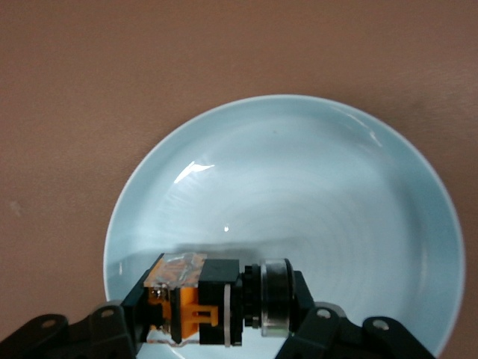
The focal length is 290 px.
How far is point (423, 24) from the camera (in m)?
0.153
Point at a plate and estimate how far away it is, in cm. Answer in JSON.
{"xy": [299, 179], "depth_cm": 15.8}
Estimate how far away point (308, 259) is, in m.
0.164
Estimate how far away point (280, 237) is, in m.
0.163
